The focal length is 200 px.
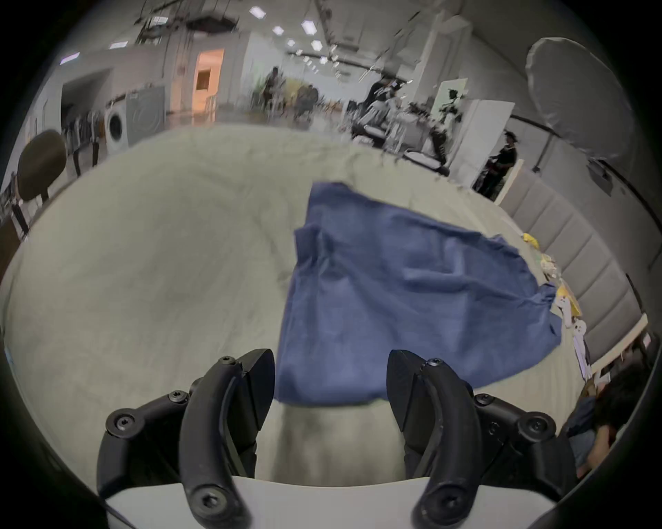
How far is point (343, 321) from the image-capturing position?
16.3cm

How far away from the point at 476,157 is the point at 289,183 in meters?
3.166

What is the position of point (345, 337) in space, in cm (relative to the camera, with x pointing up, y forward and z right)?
(-5.9, 15.3, 1.2)

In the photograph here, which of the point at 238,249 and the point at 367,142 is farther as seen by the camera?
the point at 367,142

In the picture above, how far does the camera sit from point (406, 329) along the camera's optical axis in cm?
17.3

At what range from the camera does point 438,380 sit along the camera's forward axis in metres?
0.061

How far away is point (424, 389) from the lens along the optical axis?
61 mm

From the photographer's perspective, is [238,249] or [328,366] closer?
[328,366]

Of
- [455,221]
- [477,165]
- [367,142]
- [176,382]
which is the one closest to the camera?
[176,382]

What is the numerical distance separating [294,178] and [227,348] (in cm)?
31.0

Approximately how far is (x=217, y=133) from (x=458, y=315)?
2.718 ft

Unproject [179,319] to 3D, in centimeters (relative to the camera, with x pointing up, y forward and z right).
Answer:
(-4.5, 12.8, -12.6)

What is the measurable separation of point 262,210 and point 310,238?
8.8 cm

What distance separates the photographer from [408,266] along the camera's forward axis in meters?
0.237

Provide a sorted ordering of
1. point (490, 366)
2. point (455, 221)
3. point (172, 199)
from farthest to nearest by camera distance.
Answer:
1. point (455, 221)
2. point (172, 199)
3. point (490, 366)

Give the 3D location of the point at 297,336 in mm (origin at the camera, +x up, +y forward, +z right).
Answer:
(-56, 144, -26)

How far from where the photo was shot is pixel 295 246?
21.1 cm

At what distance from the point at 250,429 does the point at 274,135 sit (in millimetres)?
771

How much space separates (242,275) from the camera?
0.174m

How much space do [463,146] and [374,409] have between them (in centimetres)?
382.8

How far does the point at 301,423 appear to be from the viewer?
0.101 meters

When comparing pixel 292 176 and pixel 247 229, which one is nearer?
pixel 247 229

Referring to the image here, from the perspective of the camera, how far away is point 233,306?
5.96 inches
